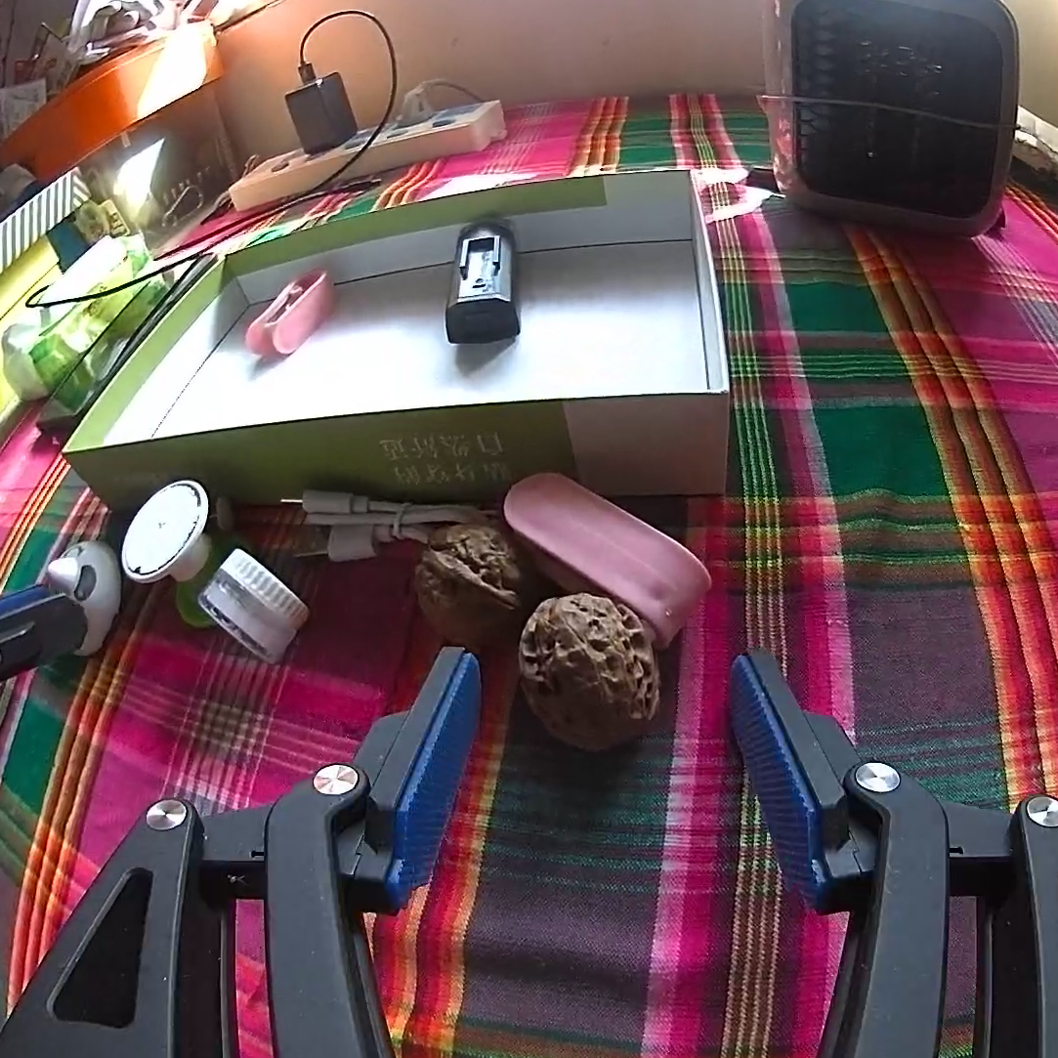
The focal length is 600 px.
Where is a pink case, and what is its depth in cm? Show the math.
Pixel: (608, 554)
Endpoints: (506, 494), (695, 612)
Size in the image = √((695 - 506)² + (612 - 494)²) = 223 px
Real size ≈ 4.9 cm
Depth = focal length · real size / size in the image = 600 · 4.9 / 223 = 13.2 cm
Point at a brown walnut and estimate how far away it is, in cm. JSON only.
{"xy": [590, 681], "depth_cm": 10.4}
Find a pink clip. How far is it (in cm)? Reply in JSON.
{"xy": [290, 309], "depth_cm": 22.5}
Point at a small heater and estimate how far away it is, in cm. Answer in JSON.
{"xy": [893, 114], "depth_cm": 19.1}
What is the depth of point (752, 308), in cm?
21.0
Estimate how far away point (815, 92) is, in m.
0.199
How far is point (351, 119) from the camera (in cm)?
41.3
